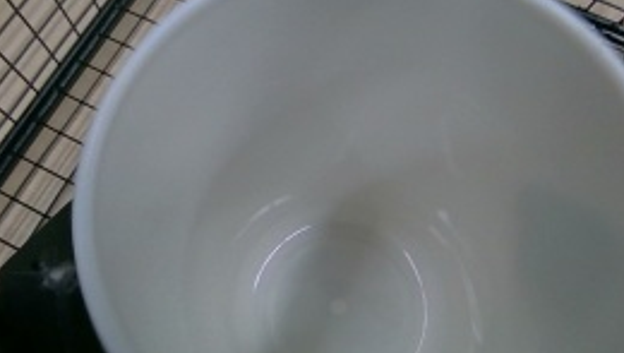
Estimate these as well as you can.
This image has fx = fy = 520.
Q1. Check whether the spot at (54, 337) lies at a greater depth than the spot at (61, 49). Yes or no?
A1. no

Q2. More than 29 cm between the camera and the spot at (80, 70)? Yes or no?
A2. no

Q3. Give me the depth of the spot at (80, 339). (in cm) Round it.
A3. about 7 cm

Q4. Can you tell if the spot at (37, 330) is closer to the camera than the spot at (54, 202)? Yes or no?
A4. yes

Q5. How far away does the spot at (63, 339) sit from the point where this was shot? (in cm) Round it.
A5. about 7 cm

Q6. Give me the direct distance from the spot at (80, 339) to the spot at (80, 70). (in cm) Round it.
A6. about 14 cm

